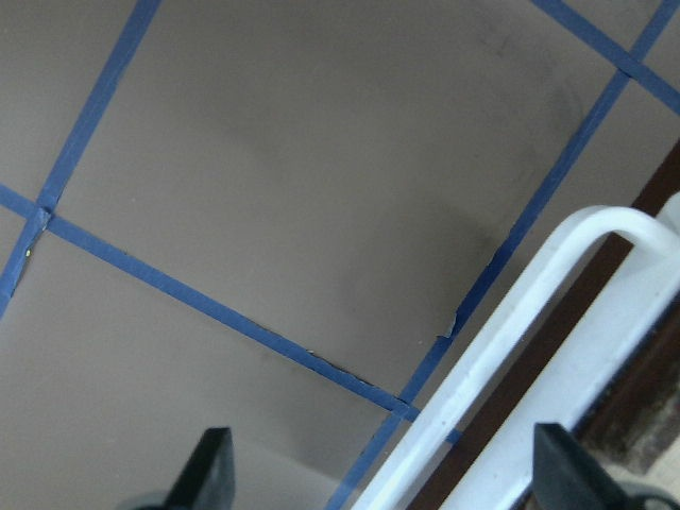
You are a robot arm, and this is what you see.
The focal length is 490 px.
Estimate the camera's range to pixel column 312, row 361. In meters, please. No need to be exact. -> 0.30m, roughly.
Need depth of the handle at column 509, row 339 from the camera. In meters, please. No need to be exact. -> Roughly 0.16m.
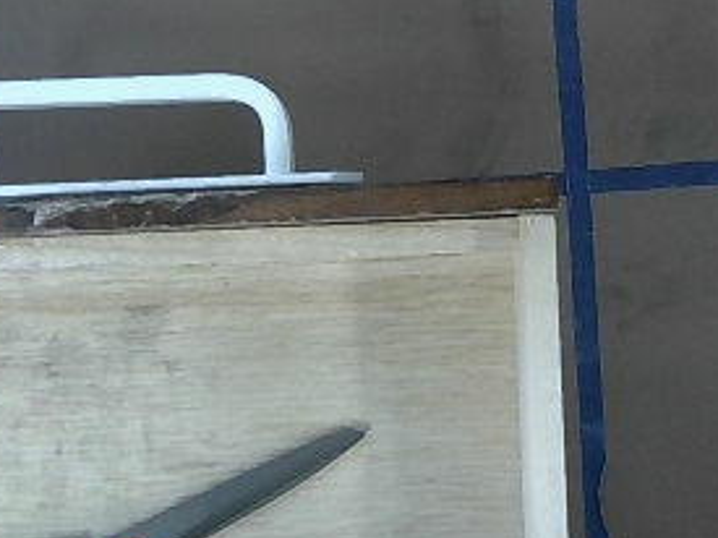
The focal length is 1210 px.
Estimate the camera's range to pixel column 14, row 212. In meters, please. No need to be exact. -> 0.34m, roughly.
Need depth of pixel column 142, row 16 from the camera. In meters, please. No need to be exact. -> Roughly 0.49m.
